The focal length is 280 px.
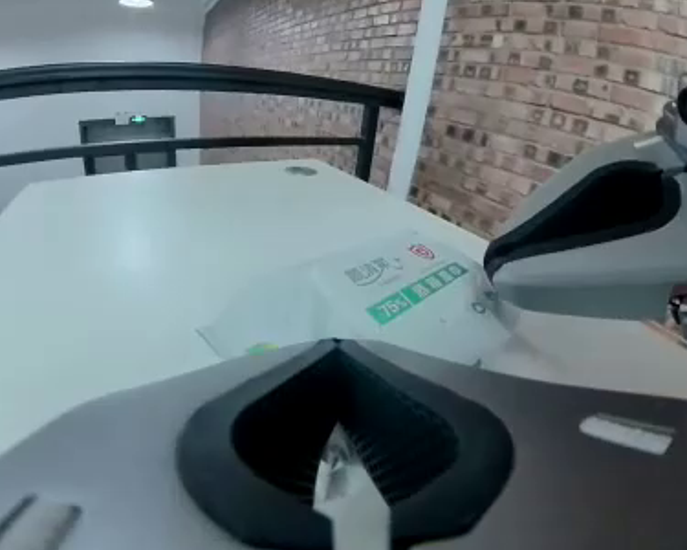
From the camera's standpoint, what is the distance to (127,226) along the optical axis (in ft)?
0.90

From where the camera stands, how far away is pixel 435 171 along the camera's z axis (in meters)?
1.08

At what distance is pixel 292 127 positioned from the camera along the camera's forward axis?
190.1cm

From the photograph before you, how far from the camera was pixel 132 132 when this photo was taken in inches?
171.74

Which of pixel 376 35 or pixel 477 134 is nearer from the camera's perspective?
pixel 477 134

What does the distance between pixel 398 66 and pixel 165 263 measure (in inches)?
51.35

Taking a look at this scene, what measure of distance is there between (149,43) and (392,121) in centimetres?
542.1

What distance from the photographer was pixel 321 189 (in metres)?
0.45

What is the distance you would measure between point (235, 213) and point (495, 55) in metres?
1.03

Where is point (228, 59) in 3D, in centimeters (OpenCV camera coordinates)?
(-156.2, -277.9, 276.5)

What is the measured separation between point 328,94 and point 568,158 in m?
0.85

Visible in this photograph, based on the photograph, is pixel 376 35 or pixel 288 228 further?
pixel 376 35

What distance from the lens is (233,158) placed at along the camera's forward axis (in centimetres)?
319.3

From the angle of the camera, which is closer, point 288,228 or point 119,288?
point 119,288

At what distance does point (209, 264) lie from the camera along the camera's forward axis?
251 millimetres

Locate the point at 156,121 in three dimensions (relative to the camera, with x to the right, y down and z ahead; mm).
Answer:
(-3951, -3000, 4477)

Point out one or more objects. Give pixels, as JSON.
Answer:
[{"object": "black railing", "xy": [81, 92]}, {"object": "pack", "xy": [381, 292]}]

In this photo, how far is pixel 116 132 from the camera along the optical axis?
4182mm
